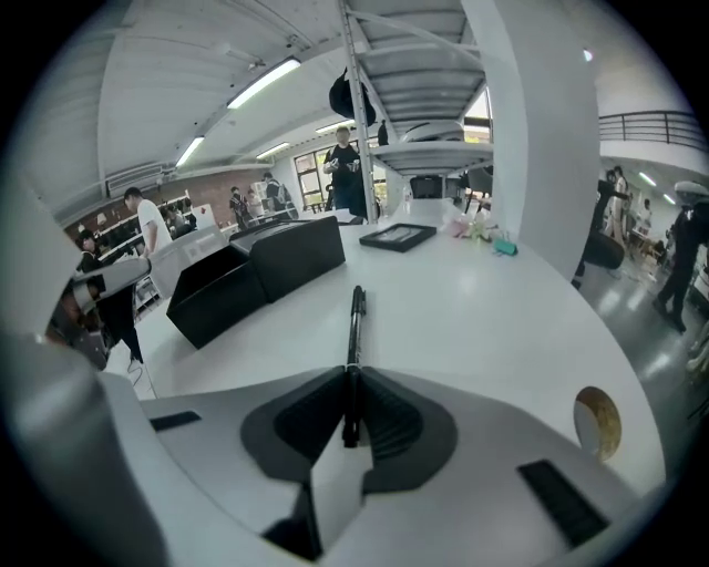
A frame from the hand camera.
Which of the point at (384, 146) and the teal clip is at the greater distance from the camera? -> point at (384, 146)
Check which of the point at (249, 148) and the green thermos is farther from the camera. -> can't see any green thermos
